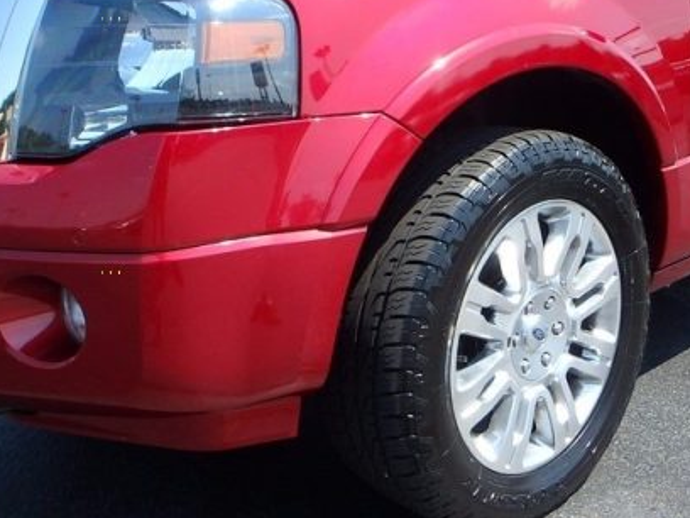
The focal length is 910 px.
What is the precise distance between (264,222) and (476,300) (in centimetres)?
53

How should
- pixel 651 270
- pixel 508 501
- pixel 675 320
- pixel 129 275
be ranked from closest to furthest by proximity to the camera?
pixel 129 275, pixel 508 501, pixel 651 270, pixel 675 320

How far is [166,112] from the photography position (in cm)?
151

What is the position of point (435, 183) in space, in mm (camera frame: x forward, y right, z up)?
(1785, 180, 149)

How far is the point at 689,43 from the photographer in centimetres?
221

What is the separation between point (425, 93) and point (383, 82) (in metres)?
0.09

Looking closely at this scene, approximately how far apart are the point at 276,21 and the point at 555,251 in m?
0.82

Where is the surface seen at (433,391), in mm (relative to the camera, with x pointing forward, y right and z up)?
(1723, 169, -248)

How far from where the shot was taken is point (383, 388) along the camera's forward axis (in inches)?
66.8

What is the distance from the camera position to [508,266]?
1890 mm

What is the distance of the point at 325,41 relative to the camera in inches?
61.9

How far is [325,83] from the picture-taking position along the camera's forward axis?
1566mm

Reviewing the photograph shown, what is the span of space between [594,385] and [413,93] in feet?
2.98

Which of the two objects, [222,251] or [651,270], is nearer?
[222,251]

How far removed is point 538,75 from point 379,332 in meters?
0.71

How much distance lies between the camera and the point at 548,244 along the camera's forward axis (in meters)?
1.98

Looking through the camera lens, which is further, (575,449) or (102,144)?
(575,449)

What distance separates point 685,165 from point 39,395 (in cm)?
159

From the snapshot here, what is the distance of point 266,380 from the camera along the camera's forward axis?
5.34 ft

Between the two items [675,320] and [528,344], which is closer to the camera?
[528,344]

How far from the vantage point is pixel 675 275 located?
8.03 ft

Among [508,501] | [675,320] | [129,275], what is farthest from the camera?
[675,320]

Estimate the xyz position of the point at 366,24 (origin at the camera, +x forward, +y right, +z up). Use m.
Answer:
(1.62, 0.04, 0.42)
